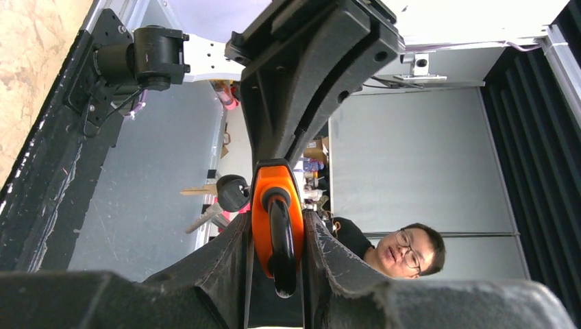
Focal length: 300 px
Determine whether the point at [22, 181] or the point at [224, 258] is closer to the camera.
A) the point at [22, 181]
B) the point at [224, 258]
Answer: B
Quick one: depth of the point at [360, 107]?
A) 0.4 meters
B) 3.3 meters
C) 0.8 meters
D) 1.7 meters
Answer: B
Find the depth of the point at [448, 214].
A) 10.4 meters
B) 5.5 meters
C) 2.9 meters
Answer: C
